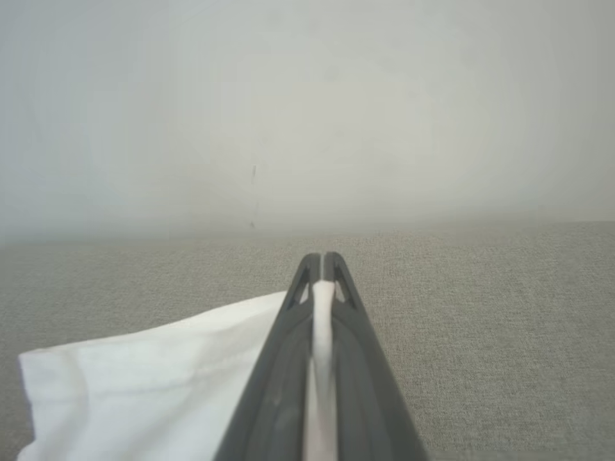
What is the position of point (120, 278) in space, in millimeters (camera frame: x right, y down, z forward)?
(-188, 49, 327)

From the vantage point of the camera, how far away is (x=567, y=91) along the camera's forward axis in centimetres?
30.8

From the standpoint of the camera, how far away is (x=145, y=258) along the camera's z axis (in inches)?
13.78

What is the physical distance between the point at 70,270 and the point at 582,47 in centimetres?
57.5

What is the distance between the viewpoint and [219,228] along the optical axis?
19.17 inches

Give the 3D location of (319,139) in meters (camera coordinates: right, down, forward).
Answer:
(0.016, -0.109, 0.386)

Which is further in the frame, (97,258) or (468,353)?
(97,258)

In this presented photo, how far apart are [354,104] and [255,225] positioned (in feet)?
0.720

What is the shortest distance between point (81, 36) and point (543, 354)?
20.42 inches

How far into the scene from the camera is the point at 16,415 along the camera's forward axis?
0.213 metres

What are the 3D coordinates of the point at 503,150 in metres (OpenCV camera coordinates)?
(0.230, -0.095, 0.354)

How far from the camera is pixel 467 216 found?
16.11 inches

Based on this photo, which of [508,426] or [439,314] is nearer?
[508,426]

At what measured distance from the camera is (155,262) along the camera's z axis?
0.341 m

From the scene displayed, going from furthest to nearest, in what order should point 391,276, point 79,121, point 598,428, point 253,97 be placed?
1. point 79,121
2. point 253,97
3. point 391,276
4. point 598,428

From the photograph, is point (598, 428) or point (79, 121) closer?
point (598, 428)

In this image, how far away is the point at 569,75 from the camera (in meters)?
0.301

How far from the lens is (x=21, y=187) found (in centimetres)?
49.8

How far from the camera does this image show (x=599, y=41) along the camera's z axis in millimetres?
278

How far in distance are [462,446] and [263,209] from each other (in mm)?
369

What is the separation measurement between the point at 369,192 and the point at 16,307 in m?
0.403

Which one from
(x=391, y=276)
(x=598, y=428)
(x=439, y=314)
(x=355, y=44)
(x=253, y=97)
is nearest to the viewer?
(x=598, y=428)

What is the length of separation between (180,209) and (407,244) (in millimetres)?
339
